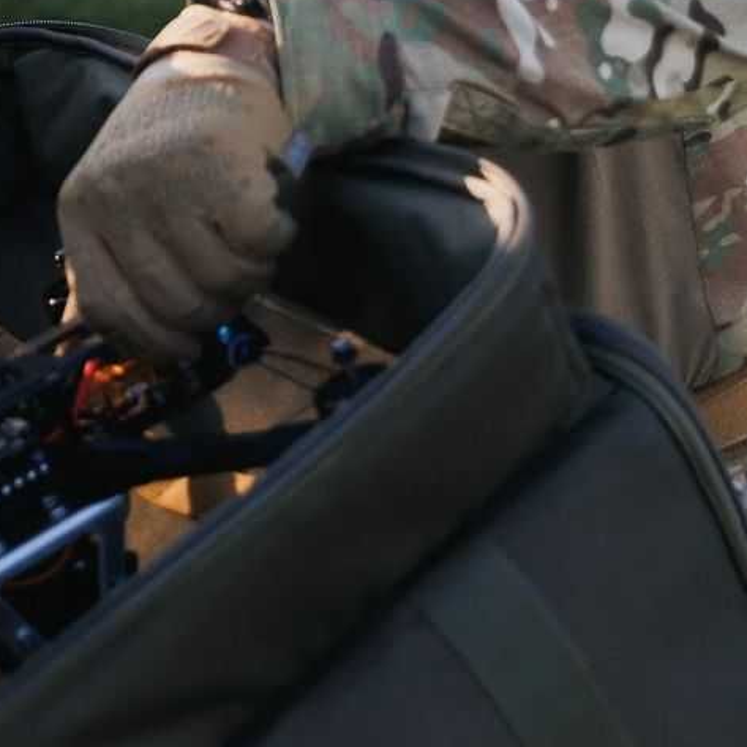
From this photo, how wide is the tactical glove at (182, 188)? It's about 0.11 meters across.
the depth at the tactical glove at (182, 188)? Somewhere near 1.75 meters.
